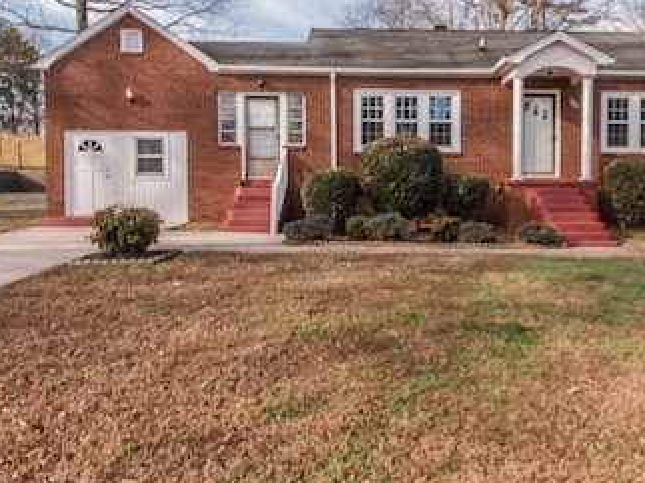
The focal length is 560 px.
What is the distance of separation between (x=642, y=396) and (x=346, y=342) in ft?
7.46

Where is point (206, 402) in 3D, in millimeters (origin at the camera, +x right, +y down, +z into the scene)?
(-711, 1014, 3791)

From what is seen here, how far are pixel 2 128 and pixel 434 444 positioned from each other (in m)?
44.1

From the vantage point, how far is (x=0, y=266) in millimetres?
8680

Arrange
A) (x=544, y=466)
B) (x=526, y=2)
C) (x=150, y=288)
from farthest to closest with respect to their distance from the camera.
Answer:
(x=526, y=2) > (x=150, y=288) > (x=544, y=466)

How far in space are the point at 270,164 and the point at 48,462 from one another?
11.5m

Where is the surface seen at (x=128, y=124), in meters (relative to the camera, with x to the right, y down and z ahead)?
(-4.64, -2.91, 14.17)

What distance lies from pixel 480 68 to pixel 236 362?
430 inches

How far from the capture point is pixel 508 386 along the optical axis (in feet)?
12.5

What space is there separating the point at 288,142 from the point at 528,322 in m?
9.67

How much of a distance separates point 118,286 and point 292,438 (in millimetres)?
4510

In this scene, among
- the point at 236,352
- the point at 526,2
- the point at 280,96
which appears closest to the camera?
the point at 236,352

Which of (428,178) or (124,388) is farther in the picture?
(428,178)

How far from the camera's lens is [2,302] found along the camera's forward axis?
6.49 metres

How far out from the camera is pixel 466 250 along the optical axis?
31.6 feet

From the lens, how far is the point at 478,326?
5.10 meters

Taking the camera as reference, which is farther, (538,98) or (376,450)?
(538,98)

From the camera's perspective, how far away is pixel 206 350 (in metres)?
4.75

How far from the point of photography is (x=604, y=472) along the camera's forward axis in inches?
109

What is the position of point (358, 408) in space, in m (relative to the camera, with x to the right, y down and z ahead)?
(0.25, 1.04, 3.59)

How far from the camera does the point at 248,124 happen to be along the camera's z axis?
14.0m

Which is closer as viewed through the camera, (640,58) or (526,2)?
(640,58)

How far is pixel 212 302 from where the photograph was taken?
20.6ft
